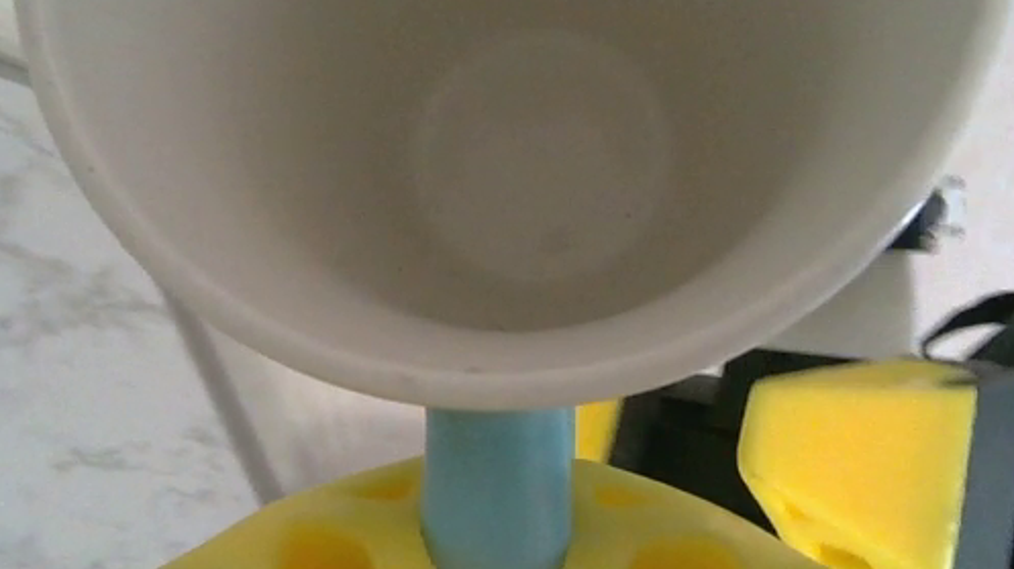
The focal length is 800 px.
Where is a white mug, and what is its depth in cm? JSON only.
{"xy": [513, 86], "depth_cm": 12.7}
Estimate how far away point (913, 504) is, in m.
0.124
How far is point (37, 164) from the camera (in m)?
0.662
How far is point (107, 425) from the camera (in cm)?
57.6
